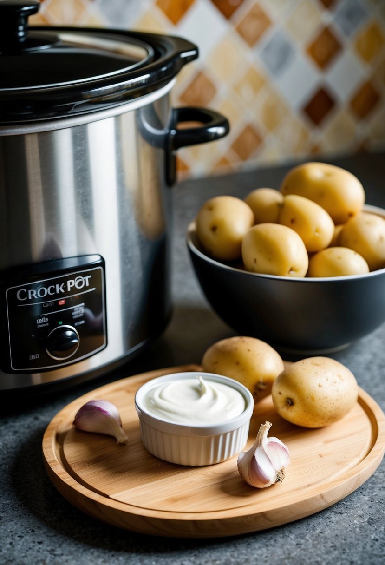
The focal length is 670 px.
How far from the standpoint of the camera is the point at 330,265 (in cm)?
79

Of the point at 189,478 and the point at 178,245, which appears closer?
the point at 189,478

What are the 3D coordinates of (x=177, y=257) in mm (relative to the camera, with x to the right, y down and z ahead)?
(-27, -45, 1205)

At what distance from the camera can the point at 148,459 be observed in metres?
0.67

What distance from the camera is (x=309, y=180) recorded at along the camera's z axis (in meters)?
0.88

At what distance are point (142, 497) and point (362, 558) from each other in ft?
0.65

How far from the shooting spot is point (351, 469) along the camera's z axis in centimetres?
65

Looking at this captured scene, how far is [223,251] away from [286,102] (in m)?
0.89

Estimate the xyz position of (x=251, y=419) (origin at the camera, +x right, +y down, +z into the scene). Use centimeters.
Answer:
(6, 15, 74)

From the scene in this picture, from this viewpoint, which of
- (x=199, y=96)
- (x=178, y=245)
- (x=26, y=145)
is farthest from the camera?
(x=199, y=96)

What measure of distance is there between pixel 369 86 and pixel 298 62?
0.77 feet

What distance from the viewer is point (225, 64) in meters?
1.51

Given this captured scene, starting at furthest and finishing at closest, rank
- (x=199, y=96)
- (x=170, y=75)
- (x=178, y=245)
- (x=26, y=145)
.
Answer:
1. (x=199, y=96)
2. (x=178, y=245)
3. (x=170, y=75)
4. (x=26, y=145)

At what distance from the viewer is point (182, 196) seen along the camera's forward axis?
1480 millimetres

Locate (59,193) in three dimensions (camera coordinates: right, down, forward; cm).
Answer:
(-13, -9, 67)

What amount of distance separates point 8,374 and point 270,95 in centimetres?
111

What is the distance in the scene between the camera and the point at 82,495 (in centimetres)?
61

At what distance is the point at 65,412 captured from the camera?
0.74 meters

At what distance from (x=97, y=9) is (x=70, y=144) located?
81 centimetres

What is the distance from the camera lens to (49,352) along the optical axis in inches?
27.8

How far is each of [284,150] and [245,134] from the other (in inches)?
4.9

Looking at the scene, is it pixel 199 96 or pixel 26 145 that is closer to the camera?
pixel 26 145

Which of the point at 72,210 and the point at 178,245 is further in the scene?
the point at 178,245
